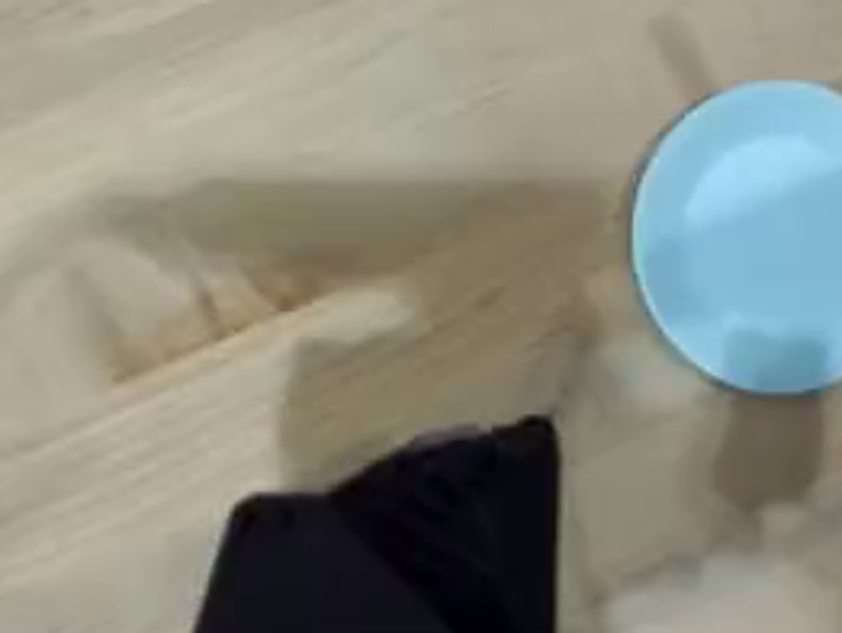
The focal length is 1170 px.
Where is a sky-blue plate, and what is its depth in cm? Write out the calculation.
Location: (782, 232)
Endpoints: (779, 81), (779, 393)
Apparent size = 393 − 81 = 312 px
Real size ≈ 11.4 cm
Distance = focal length × real size / apparent size = 1170 × 11.4 / 312 = 42.8 cm
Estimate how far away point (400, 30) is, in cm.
40.8
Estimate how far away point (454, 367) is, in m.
0.415
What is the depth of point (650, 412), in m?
0.430
